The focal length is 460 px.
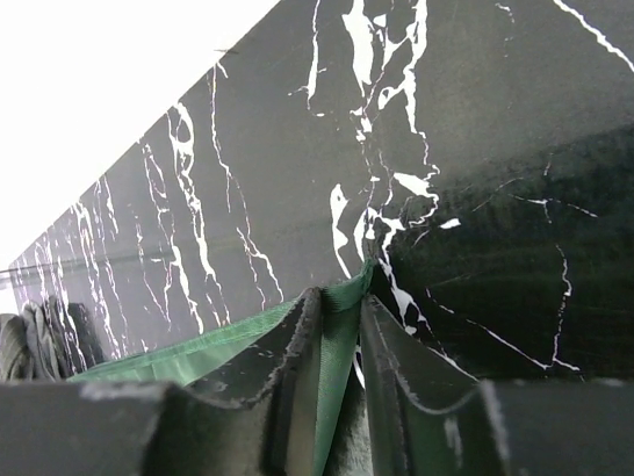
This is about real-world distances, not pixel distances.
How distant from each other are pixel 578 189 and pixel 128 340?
34.2cm

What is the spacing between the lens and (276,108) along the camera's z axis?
0.173 metres

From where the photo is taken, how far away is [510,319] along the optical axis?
0.374 feet

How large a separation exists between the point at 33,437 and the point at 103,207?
1.140 ft

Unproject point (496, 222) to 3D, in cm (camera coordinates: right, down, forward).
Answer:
(4.5, -0.4, 11.3)

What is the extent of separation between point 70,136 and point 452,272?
0.863 feet

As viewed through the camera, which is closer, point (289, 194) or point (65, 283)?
point (289, 194)

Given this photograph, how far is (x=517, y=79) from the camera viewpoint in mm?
103

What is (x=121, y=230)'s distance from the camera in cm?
32.7

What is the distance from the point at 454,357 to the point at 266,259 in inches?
3.65

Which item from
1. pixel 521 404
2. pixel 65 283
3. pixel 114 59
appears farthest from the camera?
pixel 65 283

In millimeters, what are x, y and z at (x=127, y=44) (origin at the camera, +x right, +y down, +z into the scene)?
(-83, -85, 203)

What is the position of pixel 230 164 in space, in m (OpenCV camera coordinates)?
(-0.038, -0.033, 0.204)

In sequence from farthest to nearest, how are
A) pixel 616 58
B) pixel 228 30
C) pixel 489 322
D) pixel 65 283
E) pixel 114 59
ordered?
pixel 65 283, pixel 114 59, pixel 228 30, pixel 489 322, pixel 616 58

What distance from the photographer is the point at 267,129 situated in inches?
7.09

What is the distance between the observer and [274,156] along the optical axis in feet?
0.586

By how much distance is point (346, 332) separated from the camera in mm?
155

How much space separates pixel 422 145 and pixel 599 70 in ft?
0.155

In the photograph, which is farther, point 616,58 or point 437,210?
point 437,210

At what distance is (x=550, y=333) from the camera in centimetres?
10.6

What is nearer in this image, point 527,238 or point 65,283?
point 527,238

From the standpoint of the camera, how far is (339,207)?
0.511 ft
